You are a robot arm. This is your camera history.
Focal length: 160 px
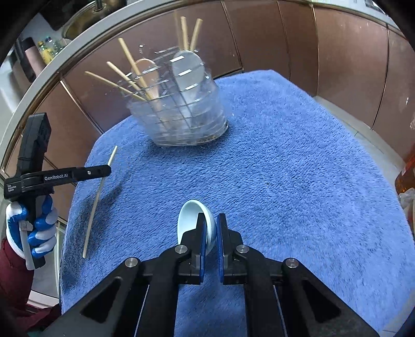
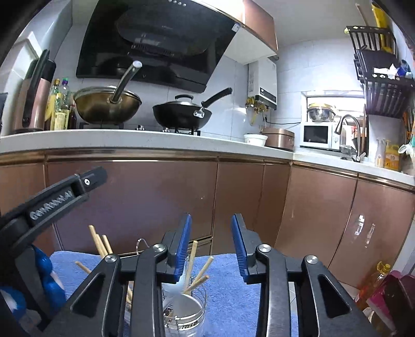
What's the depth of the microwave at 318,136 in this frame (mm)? around 1182 mm
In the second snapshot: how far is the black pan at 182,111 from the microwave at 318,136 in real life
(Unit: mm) around 1210 mm
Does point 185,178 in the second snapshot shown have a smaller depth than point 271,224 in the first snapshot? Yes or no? no
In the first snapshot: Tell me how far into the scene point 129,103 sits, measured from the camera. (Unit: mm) around 202 mm
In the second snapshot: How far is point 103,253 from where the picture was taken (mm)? around 165 mm
